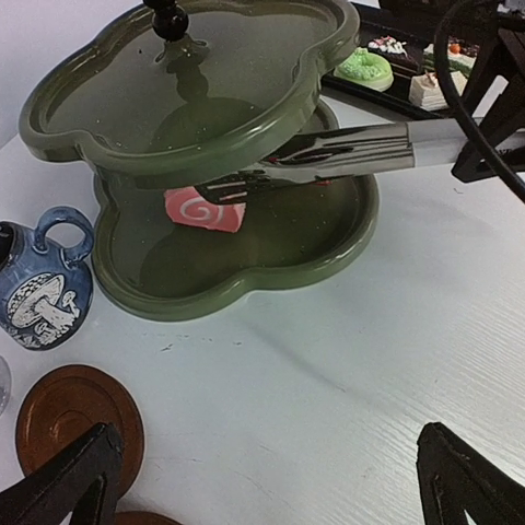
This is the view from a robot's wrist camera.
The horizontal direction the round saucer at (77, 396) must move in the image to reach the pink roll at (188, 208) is right.
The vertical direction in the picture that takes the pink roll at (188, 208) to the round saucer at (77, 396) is down.
